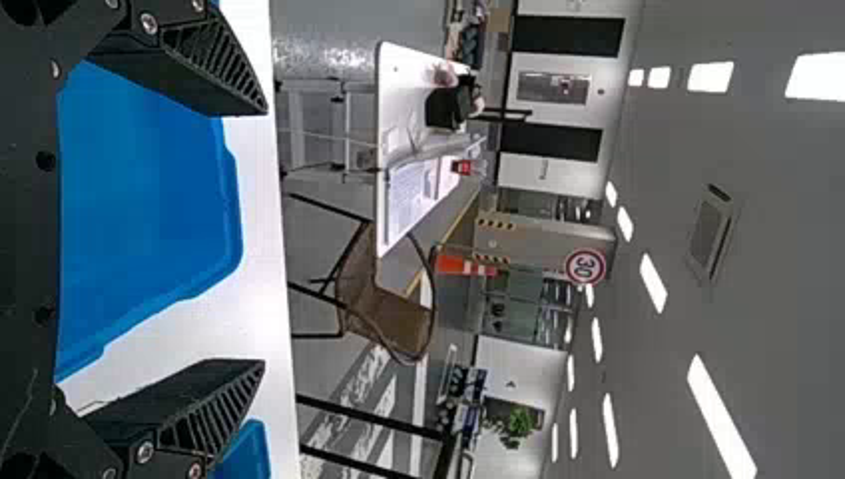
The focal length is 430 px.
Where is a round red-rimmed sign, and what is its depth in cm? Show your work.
Position in the image: (584, 266)
Opposite edges: (564, 267), (606, 267)
Apparent size = 606 - 564 = 42 px
True size ~ 45.8 cm
Depth = focal length * true size / apparent size = 430 * 45.8 / 42 = 468.9 cm
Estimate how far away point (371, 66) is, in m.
2.778
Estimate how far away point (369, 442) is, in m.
3.865
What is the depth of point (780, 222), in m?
2.895
